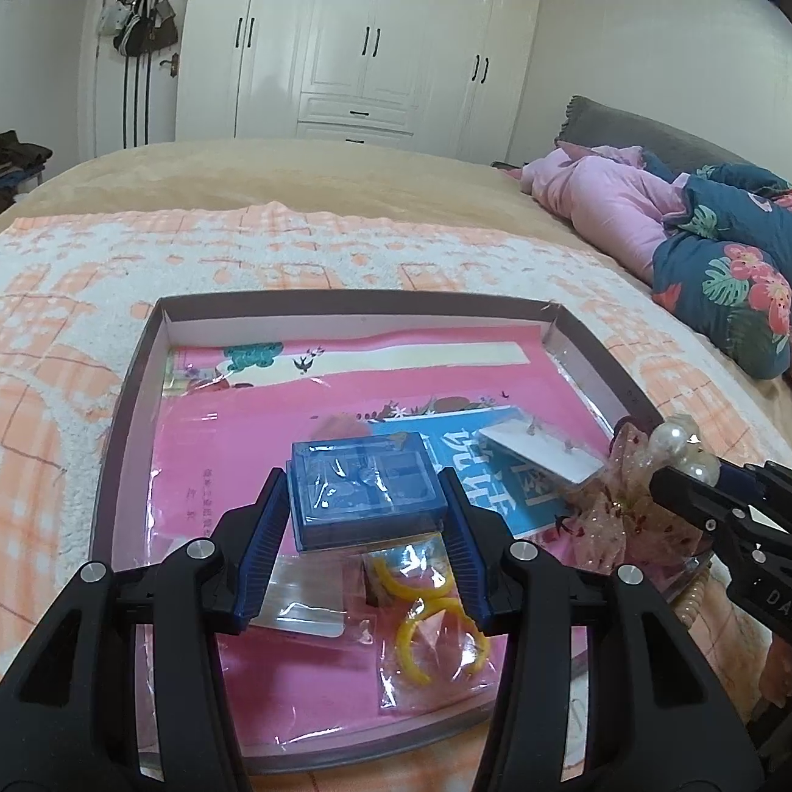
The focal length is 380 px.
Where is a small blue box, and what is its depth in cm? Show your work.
Location: (355, 490)
Opposite edges: (290, 498), (438, 481)
Span in pixels = √((438 - 290)² + (498 - 481)²) = 149 px
True span ≈ 4.1 cm
Depth = focal length × true span / span in pixels = 380 × 4.1 / 149 = 10.5 cm
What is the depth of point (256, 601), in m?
0.072
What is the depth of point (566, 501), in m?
0.178
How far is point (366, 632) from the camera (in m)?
0.121
